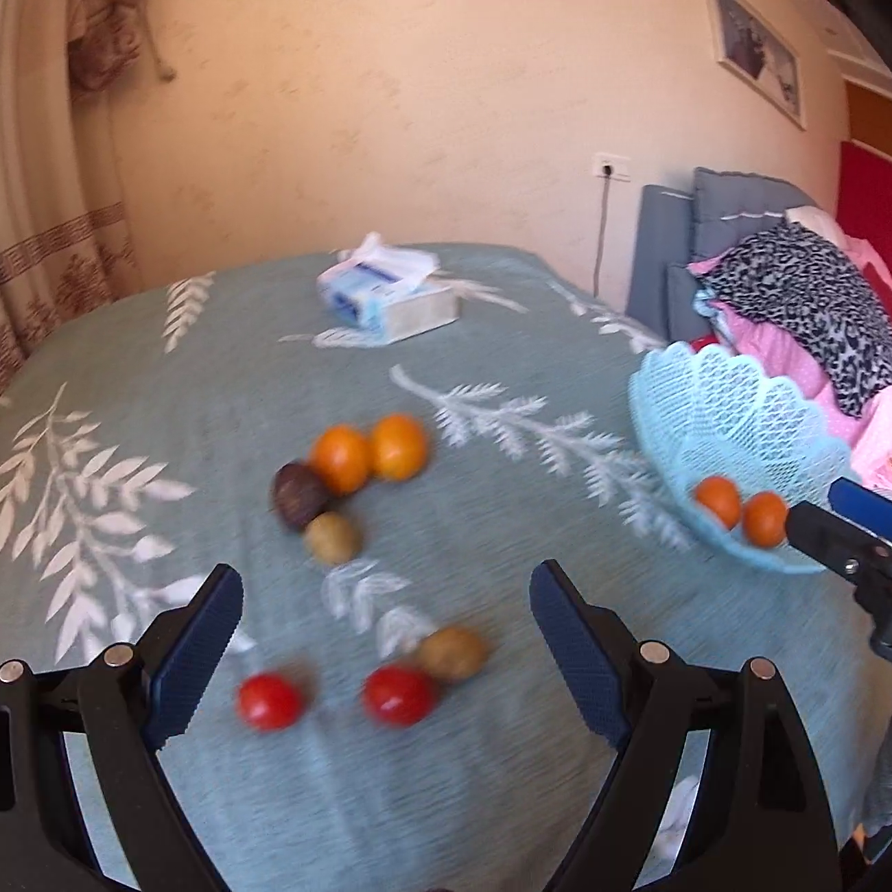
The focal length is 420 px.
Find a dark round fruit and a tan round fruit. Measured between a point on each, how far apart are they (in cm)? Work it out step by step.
Dark round fruit: at (300, 497), depth ≈ 23.0 cm
Tan round fruit: at (331, 537), depth ≈ 21.5 cm
Gap across the image ≈ 2.7 cm
Depth gap = 23.0 − 21.5 = 1.5 cm
Straight-line distance = √(gap across the image² + depth gap²) = √(2.7² + 1.5²) = 3.1 cm
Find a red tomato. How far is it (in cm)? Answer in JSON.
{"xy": [399, 695], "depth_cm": 15.0}
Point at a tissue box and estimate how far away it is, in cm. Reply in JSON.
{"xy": [365, 298], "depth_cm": 38.1}
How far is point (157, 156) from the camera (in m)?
0.772
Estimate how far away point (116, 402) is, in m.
0.343
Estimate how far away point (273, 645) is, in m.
0.188
